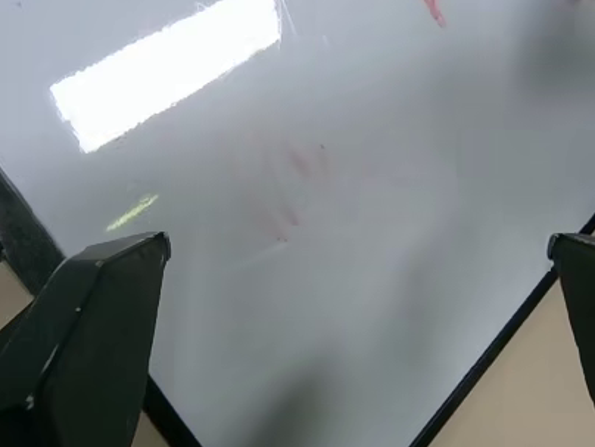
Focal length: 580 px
Query: Is the spot at [411, 149] less than 10cm away from where the picture was taken? True or false?
Result: False.
Query: Range to the spot at [111, 12]? I need it in cm. A rough figure will do. Tell me briefly.
Result: Roughly 12cm from the viewpoint.
Query: Which is further off, the spot at [436, 217] or the spot at [295, 204]? Answer in a sentence.
Result: The spot at [436, 217] lies farther out.
Query: Estimate how far the spot at [436, 217] lies from the spot at [295, 204] in the physical scene. I need it in cm. A rough figure will do. Tell me briefly.
Result: About 5cm, straight-line.
